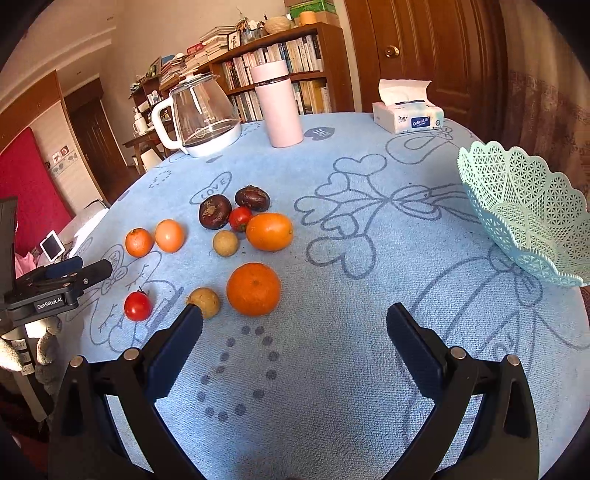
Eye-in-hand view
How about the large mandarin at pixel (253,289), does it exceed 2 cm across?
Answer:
Yes
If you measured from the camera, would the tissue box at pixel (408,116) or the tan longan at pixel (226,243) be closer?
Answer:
The tan longan
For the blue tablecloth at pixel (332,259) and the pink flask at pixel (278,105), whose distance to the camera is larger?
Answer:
The pink flask
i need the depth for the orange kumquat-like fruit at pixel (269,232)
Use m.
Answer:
Around 0.19 m
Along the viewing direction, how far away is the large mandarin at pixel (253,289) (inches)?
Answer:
Around 6 in
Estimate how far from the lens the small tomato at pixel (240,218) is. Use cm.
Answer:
Around 23 cm
